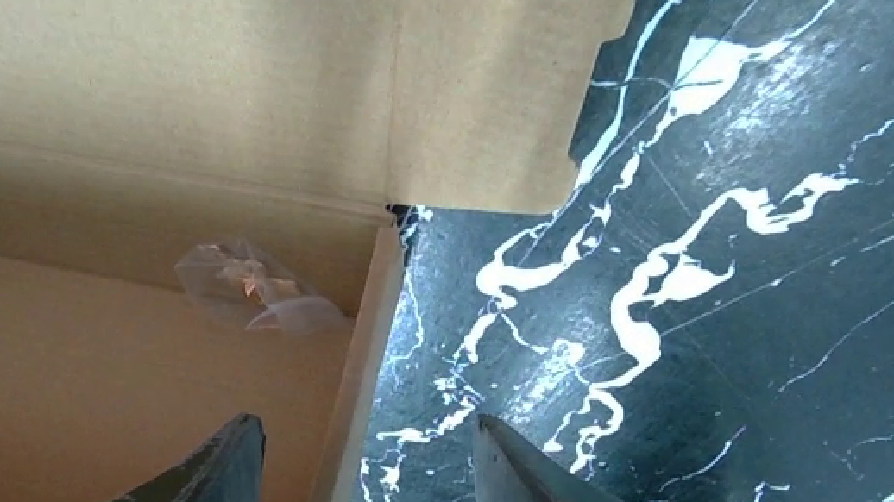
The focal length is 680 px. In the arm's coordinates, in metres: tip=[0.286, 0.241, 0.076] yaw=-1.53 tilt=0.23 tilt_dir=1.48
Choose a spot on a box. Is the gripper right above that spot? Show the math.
Box: pixel (69, 100)
Where the gripper would land: (425, 233)
Error right in the image ≈ -0.099 m
Error up in the image ≈ 0.032 m
Image right, in the arm's axes = (cos(yaw), sin(yaw)) = (cos(-1.53), sin(-1.53)) = (0.041, -0.999)
Image up, in the arm's axes = (-sin(yaw), cos(yaw)) = (0.999, 0.041)
Move = error right × image right + error up × image up = -0.099 × (0.041, -0.999) + 0.032 × (0.999, 0.041) = (0.028, 0.100) m
Target = tip + move = (0.286, 0.241) + (0.028, 0.100) = (0.314, 0.341) m
Distance to move = √(0.028² + 0.100²) = 0.104 m
Lined up (within 0.02 m)? 0.104 ≥ 0.02, so no
